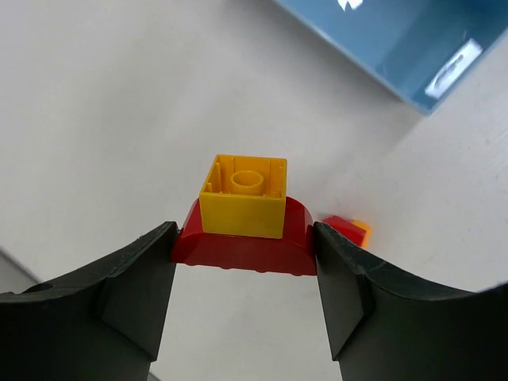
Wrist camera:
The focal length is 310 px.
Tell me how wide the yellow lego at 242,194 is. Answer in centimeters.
Maybe 3.2 centimeters.
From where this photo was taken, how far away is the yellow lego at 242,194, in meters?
0.120 meters, roughly.
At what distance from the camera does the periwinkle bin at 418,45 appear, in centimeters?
I'd say 22.0 centimeters.
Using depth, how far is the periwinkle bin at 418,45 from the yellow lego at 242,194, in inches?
I get 7.5 inches.
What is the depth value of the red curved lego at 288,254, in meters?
I'd estimate 0.126 meters.
